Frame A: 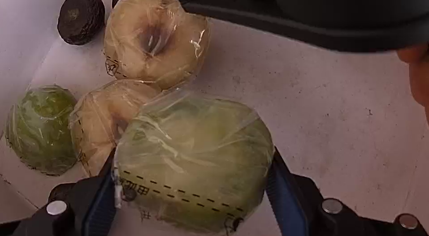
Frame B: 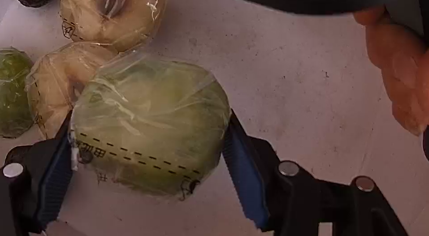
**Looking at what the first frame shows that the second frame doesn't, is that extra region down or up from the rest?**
up

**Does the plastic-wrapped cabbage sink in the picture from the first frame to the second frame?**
no

